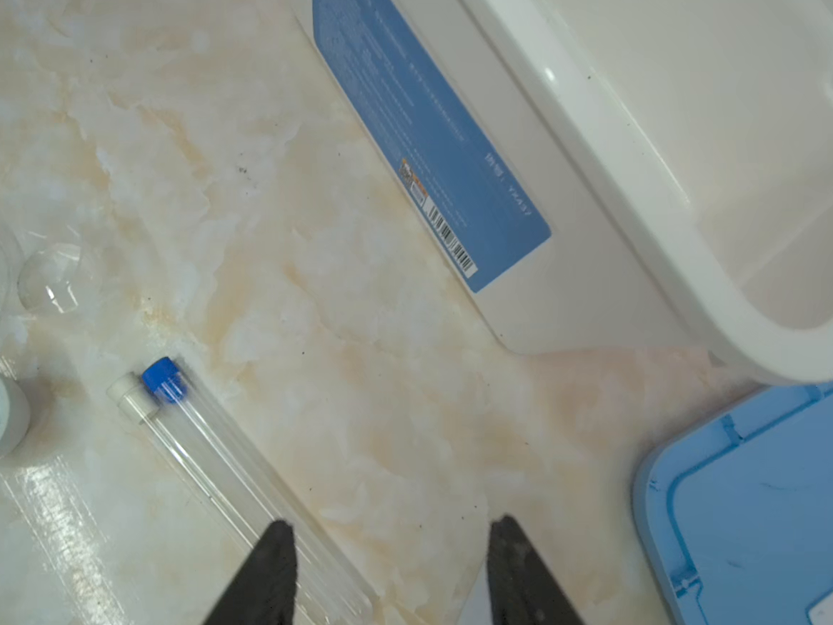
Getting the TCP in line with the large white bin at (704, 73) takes 20.4 centimetres to the right and 5.7 centimetres up.
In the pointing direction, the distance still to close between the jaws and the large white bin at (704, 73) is 26.1 centimetres.
